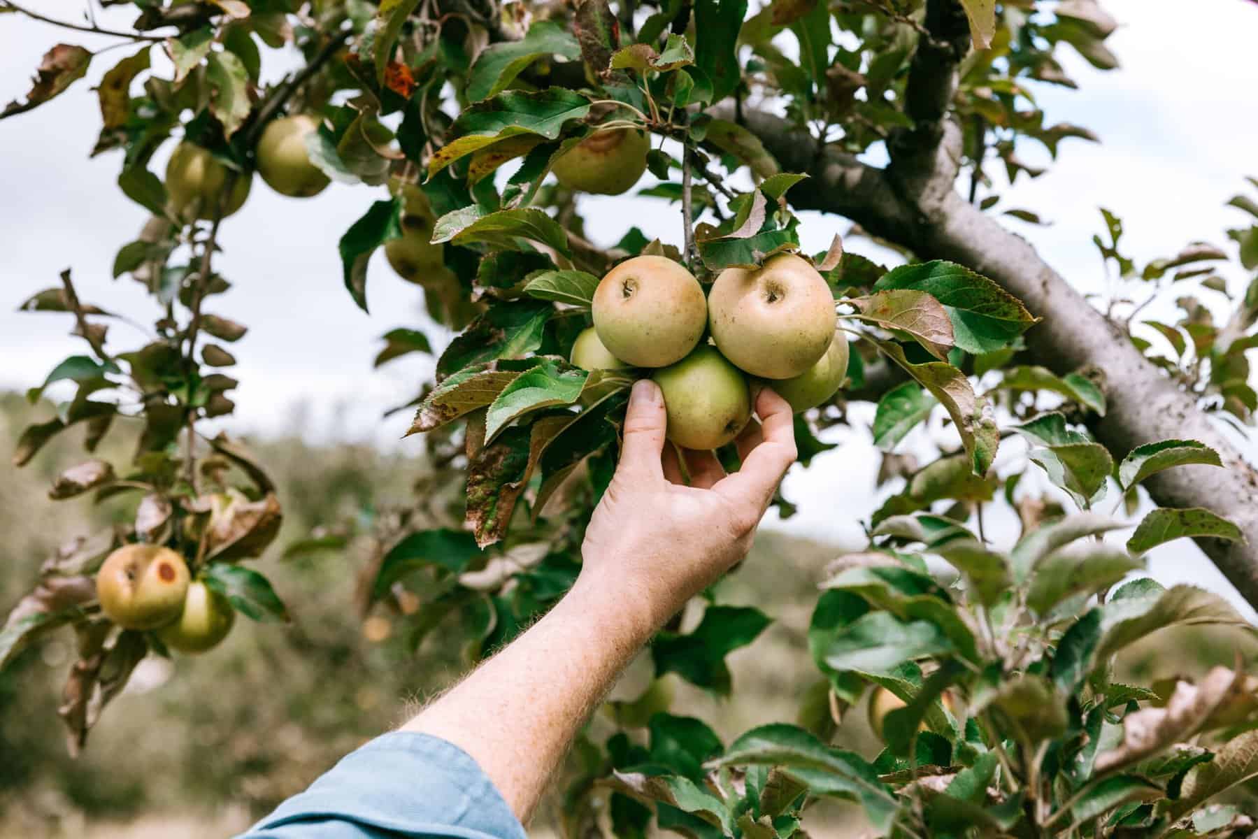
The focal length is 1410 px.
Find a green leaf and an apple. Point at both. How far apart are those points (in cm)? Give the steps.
Green leaf: pixel (965, 303), depth ≈ 77.4 cm
Apple: pixel (773, 316), depth ≈ 71.4 cm
Gap in the image plane ≈ 11.2 cm
Depth gap = 77.4 − 71.4 = 6.0 cm
Distance = √(gap in the image plane² + depth gap²) = √(11.2² + 6.0²) = 12.7 cm
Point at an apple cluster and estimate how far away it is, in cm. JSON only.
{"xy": [717, 340], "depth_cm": 74.8}
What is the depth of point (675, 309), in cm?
72.9
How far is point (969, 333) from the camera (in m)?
0.774
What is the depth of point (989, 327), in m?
0.772
